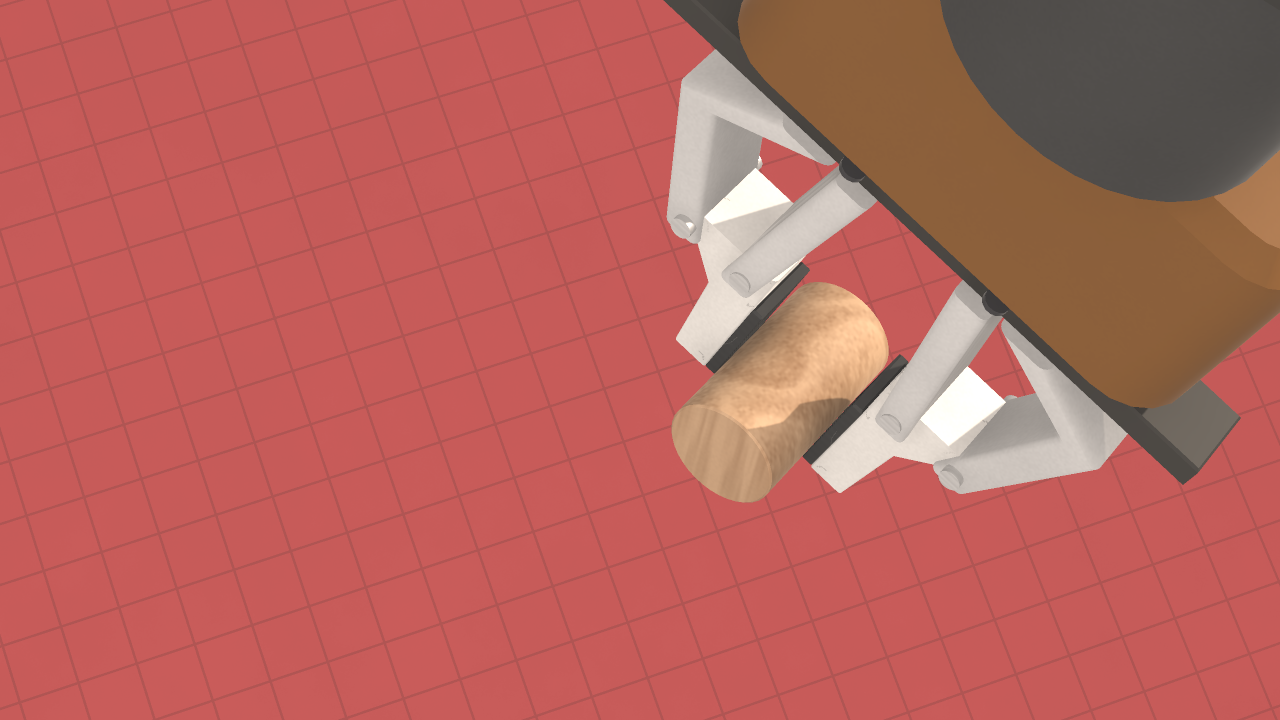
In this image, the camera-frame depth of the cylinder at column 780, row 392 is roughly 0.55 m.
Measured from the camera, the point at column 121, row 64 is 1.54 m away.
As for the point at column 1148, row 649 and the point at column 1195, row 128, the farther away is the point at column 1148, row 649.
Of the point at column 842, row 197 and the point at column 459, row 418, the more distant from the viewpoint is the point at column 459, row 418.
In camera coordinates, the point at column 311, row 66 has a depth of 1.55 m.
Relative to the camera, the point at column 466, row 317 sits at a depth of 1.51 m.
